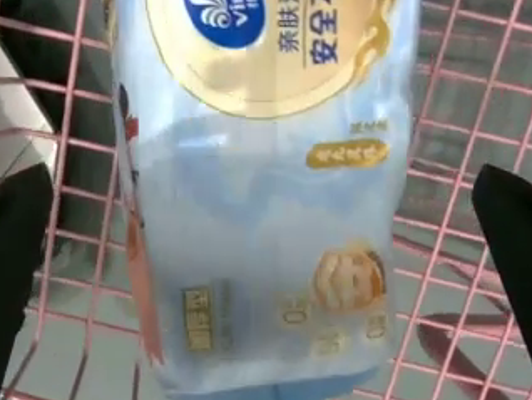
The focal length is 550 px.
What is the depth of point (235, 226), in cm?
14.7
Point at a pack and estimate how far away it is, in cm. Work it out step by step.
Pixel: (260, 154)
Opposite edges: (119, 159), (407, 159)
Apparent span = 407 - 119 = 288 px
True span ≈ 7.8 cm
Distance = focal length × true span / apparent span = 550 × 7.8 / 288 = 14.9 cm
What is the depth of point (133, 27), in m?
0.139
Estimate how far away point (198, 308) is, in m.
0.154
